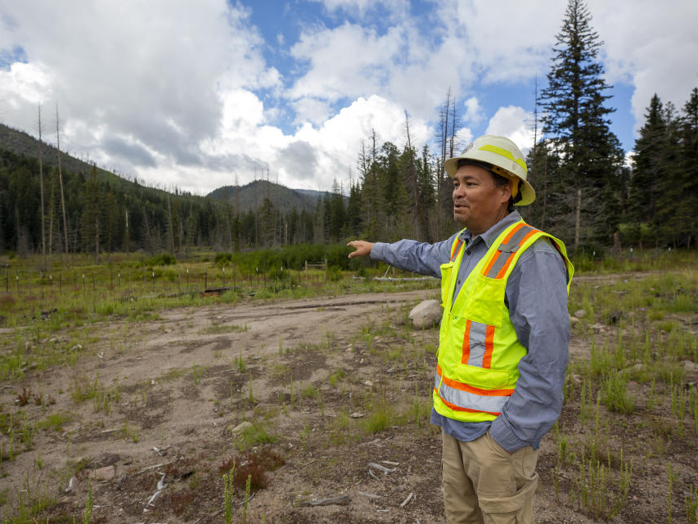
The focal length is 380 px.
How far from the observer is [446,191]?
27.9 metres

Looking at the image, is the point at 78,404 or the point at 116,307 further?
the point at 116,307

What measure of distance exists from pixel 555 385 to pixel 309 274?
25.3m

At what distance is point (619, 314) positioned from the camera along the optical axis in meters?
9.67

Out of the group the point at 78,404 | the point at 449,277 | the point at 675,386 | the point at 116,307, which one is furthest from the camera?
the point at 116,307

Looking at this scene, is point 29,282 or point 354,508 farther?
point 29,282

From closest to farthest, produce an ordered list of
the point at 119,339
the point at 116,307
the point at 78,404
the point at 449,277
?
the point at 449,277, the point at 78,404, the point at 119,339, the point at 116,307

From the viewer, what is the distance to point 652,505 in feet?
10.4

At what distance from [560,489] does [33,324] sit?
48.8 ft

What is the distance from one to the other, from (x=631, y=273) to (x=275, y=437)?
2086 centimetres

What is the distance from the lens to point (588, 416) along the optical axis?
4.82m

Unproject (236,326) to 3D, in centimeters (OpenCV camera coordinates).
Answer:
(-334, 189, 1101)

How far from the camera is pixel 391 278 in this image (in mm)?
21176

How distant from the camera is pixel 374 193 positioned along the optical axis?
1759 inches

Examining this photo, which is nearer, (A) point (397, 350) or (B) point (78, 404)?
(B) point (78, 404)

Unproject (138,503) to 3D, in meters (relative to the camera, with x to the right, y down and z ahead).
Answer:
(-1.98, 2.27, 3.46)

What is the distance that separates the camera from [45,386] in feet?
22.2

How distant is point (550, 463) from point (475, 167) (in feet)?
11.3

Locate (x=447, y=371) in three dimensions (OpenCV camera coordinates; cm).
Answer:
(47, 53, 186)

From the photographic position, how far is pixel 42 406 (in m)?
5.90

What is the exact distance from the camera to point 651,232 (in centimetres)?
3194

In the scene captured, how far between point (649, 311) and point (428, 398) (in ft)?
25.9

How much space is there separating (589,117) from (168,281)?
32.2m
